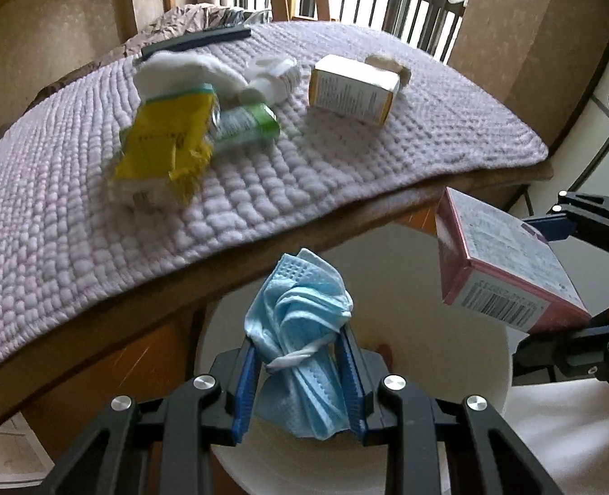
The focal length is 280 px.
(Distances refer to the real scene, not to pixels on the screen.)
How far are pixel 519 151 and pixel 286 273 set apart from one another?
0.285 meters

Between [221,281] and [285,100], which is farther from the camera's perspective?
[285,100]

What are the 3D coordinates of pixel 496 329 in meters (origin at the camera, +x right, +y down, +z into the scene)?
(0.197, 0.079, 0.224)

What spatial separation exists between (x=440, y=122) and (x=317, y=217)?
170mm

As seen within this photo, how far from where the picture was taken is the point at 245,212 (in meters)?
0.138

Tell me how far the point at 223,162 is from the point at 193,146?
34 mm

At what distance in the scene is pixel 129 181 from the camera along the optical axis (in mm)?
122

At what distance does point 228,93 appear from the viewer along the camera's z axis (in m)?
0.167

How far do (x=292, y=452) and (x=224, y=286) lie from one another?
23.6 cm

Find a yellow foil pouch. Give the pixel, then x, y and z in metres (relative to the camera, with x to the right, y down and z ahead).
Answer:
(166, 145), at (-0.071, -0.054, 0.124)

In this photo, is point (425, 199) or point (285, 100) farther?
point (285, 100)

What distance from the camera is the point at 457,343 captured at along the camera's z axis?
0.270m

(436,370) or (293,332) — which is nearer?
(293,332)

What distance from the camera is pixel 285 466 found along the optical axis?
198 mm

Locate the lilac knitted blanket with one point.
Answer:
(51, 224)

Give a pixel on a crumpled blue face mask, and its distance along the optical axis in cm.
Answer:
[299, 328], 9.6 cm

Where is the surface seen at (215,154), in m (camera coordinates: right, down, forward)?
(-0.055, -0.058, 0.160)

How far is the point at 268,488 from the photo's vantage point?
0.476ft

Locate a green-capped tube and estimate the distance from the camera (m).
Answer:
[245, 124], 0.155 m

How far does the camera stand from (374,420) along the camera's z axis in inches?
2.42

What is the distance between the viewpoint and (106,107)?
200 mm
